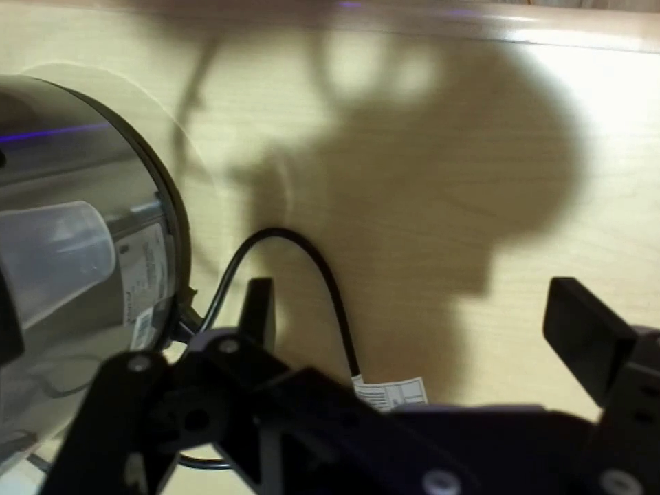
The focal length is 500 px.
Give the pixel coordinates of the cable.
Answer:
(336,291)

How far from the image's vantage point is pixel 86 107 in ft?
1.20

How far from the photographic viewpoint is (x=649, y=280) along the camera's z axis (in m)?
0.36

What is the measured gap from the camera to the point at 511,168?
35.7cm

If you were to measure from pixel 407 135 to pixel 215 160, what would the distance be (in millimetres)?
154

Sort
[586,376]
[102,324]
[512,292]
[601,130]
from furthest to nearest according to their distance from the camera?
1. [512,292]
2. [601,130]
3. [102,324]
4. [586,376]

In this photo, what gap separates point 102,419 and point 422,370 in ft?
1.15

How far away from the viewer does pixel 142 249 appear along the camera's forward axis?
1.128ft

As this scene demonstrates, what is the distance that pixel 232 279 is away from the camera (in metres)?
0.43

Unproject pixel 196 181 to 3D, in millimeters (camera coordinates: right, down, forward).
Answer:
(-110, -55, 415)

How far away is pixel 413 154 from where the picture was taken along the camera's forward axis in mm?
370

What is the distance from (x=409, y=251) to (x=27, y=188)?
0.842ft

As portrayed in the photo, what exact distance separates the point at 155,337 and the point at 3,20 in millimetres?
298

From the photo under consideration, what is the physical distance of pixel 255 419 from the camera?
9.8 centimetres

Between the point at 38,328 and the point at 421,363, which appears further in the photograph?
the point at 421,363

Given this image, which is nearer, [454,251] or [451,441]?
[451,441]

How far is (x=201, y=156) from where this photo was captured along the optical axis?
0.41m

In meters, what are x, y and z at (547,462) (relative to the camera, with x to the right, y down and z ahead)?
(0.036, 0.036, 0.084)
